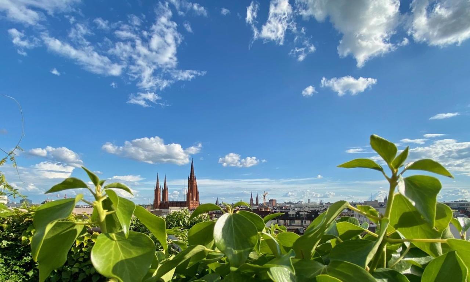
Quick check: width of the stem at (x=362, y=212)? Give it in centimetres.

~0.4 cm

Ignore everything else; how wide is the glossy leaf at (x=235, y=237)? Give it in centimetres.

~5.7 cm

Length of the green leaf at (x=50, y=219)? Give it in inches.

~3.7 in

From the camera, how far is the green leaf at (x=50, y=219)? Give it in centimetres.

~48.1 cm

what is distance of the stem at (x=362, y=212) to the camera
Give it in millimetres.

~585 mm

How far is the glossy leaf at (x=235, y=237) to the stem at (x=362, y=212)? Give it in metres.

~0.204 m

